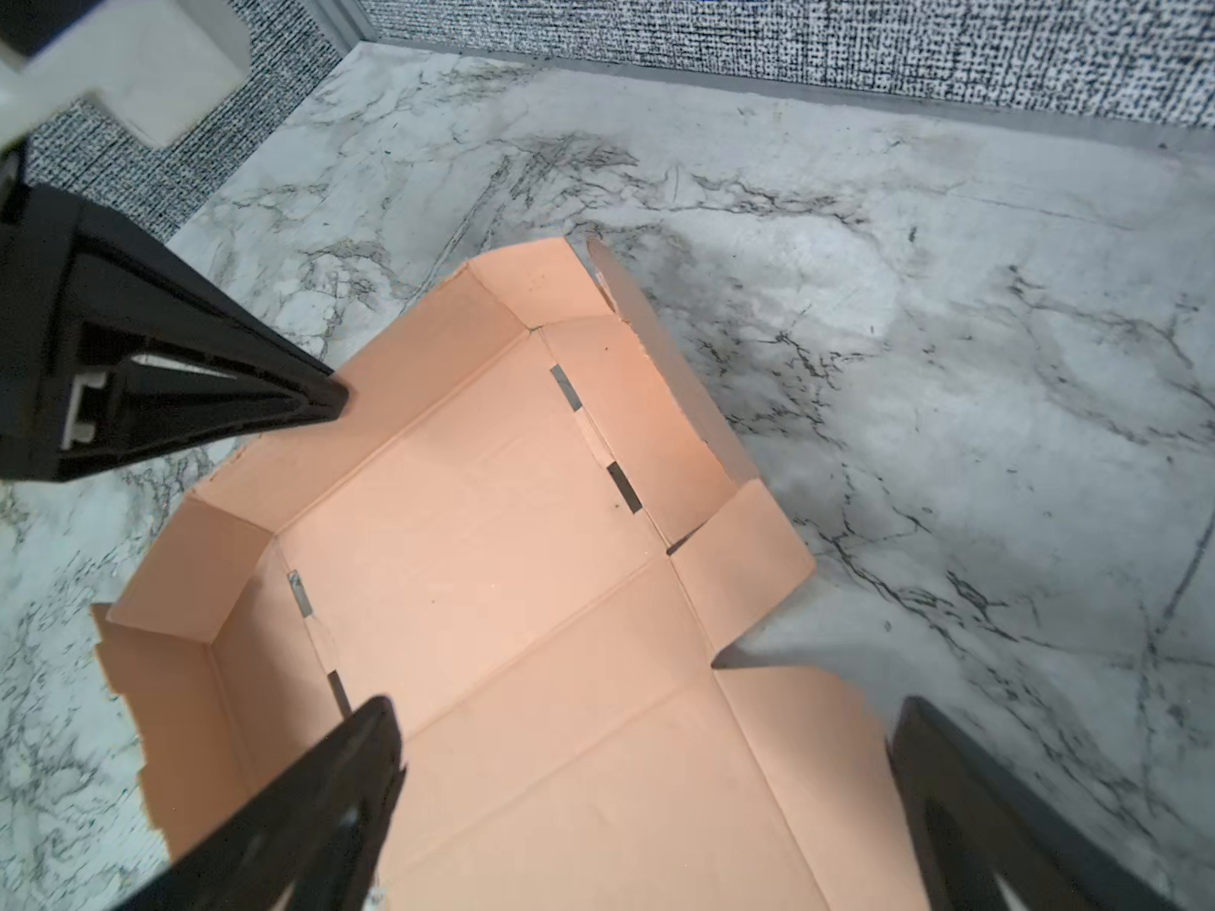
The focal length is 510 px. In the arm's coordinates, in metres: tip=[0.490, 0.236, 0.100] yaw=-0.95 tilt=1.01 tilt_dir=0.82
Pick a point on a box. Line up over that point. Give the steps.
Box: pixel (494, 553)
Spot straight below the gripper: (734, 741)
Offset right in the image ≈ -0.096 m
Offset up in the image ≈ 0.065 m
Image right, in the arm's axes = (cos(yaw), sin(yaw)) = (cos(-0.95), sin(-0.95)) = (0.582, -0.813)
Image up, in the arm's axes = (-sin(yaw), cos(yaw)) = (0.813, 0.582)
Move = offset right · image right + offset up · image up = -0.096 · (0.582, -0.813) + 0.065 · (0.813, 0.582) = (-0.003, 0.116) m
Target = tip + move = (0.490, 0.236) + (-0.003, 0.116) = (0.487, 0.352) m
Distance to move = √((-0.003)² + 0.116²) = 0.116 m
Lined up before the move (within 0.02 m)? 0.116 ≥ 0.02, so no
